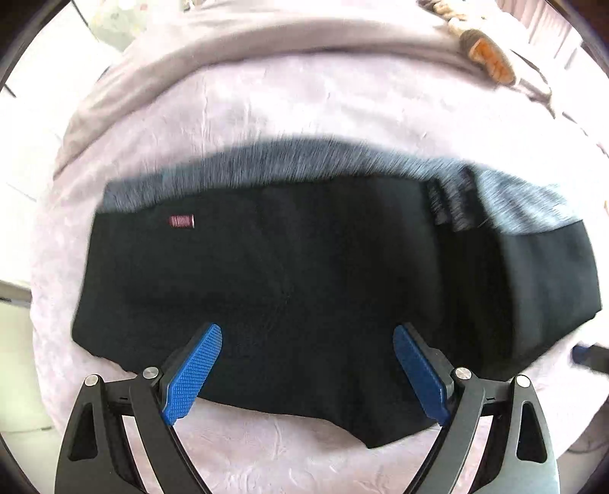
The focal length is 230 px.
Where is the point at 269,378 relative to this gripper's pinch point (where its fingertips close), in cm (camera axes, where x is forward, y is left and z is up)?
(3.8, 2.9, -6.1)

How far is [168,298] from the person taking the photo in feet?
0.627

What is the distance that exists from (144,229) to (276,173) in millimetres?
156

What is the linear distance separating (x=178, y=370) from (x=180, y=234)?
162 mm

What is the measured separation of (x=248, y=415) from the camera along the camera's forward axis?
0.582ft

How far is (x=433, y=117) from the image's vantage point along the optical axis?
20.0 centimetres

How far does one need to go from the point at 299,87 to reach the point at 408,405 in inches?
13.50

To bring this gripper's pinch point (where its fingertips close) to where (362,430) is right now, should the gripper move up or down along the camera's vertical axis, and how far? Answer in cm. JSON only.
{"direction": "down", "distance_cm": 10.9}

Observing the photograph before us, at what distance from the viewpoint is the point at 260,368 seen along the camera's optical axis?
0.171 metres

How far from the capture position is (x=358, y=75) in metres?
0.227

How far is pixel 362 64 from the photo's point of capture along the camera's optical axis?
0.235 meters

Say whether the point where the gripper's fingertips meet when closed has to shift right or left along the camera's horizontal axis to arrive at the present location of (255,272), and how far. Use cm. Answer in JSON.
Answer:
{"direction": "left", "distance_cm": 4.0}

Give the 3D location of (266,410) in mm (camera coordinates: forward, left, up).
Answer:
(168, 33, -130)

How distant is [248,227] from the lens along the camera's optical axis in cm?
19.3

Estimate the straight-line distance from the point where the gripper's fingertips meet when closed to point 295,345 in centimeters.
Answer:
5.1

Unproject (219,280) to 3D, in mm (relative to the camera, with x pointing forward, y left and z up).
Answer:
(187, 72, -18)

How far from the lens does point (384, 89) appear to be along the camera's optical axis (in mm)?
217

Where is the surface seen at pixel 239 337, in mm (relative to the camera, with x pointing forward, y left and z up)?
(177, 54, -64)

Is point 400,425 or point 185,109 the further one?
point 185,109

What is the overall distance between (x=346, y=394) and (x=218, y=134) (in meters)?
0.269

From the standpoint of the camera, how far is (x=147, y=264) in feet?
0.664

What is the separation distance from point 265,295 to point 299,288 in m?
0.027

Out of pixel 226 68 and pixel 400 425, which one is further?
pixel 226 68

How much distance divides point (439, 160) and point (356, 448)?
0.944 feet
